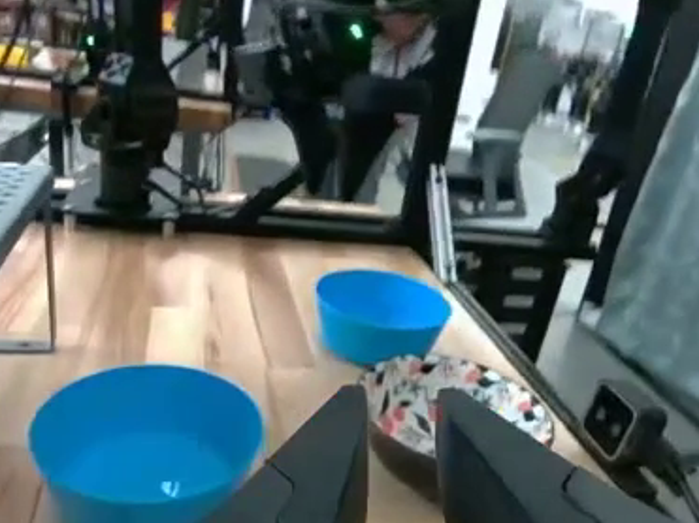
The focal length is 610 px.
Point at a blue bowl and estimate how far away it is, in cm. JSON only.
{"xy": [387, 330], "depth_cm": 49.5}
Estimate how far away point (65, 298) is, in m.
0.552
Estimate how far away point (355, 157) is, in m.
0.505
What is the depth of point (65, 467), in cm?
34.3
